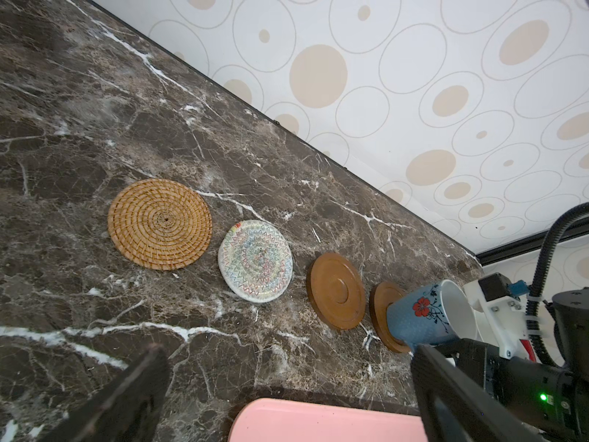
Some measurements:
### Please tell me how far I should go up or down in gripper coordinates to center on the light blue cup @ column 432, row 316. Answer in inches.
6.8 inches down

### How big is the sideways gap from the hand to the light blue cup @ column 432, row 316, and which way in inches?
7.7 inches to the right

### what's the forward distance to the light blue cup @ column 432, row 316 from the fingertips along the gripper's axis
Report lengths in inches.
7.2 inches

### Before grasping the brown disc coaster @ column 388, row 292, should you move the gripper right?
Yes

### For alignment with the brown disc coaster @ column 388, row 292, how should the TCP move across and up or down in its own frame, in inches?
7.0 inches to the right, 8.5 inches down

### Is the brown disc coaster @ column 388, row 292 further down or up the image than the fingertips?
Up

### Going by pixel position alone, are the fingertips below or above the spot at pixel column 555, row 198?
Below

